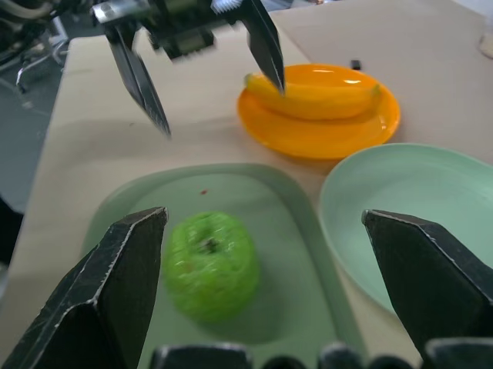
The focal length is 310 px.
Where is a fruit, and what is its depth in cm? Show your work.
Pixel: (209, 260)
Opposite edges: (196, 215), (223, 318)
Span in pixels = √((223 − 196)² + (318 − 215)²) = 106 px
True span ≈ 6.9 cm
Distance from the camera = focal length × true span / span in pixels = 310 × 6.9 / 106 = 20.2 cm
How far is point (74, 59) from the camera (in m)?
0.531
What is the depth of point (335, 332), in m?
0.209
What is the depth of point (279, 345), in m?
0.205
